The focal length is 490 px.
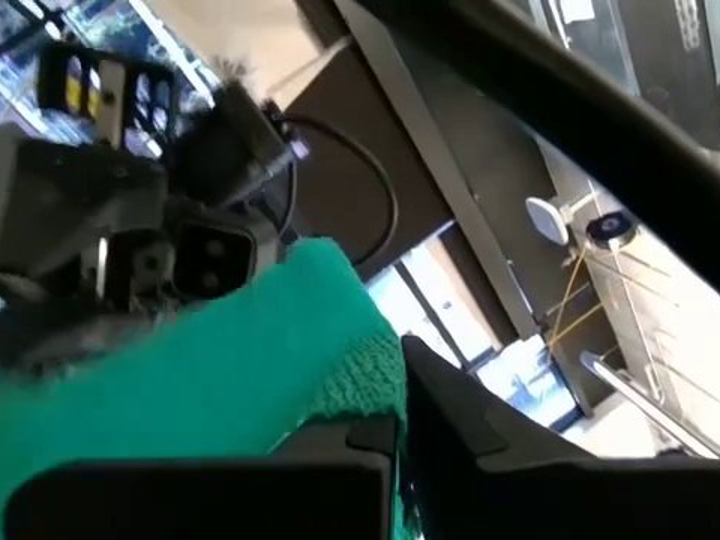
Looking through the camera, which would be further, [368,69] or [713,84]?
[368,69]

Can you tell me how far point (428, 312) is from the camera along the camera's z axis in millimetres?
3984

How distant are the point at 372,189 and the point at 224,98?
10.541ft

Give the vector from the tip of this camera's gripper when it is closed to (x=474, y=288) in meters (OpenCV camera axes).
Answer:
(0.919, 0.134, 3.835)

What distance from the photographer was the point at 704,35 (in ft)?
5.528

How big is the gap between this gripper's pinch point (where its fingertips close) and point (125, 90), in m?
0.184

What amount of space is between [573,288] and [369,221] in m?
1.824

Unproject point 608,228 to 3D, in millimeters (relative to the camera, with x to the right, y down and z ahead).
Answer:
(1560, -259, 3054)

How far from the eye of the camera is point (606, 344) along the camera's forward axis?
420.4 cm

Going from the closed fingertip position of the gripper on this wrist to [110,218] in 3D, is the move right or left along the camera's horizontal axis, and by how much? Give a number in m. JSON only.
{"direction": "left", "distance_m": 0.106}

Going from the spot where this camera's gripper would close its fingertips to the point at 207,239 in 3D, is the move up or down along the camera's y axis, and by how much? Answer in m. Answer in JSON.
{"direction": "up", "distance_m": 0.034}

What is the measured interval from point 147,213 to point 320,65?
3.132 meters

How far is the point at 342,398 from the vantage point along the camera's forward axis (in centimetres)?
7.5

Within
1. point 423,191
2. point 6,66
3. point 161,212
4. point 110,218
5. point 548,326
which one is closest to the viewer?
point 110,218

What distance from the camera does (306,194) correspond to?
3318 mm

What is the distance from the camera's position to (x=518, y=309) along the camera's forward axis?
4.036 meters

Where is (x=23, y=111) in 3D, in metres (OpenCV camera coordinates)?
(-1.923, -0.902, 2.712)

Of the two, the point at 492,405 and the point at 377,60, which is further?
the point at 377,60

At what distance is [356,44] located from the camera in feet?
10.143

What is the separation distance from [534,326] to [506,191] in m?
1.224

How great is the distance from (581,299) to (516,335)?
0.604m

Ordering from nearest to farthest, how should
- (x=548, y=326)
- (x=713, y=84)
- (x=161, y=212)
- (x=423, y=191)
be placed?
(x=161, y=212) → (x=713, y=84) → (x=423, y=191) → (x=548, y=326)

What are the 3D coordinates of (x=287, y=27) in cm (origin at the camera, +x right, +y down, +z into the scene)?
(-44.8, -148.4, 295.0)

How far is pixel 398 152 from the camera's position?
3.404m

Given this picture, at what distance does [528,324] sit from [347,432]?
4.305m

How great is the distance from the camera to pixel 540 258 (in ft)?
12.875

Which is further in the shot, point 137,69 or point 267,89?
point 267,89
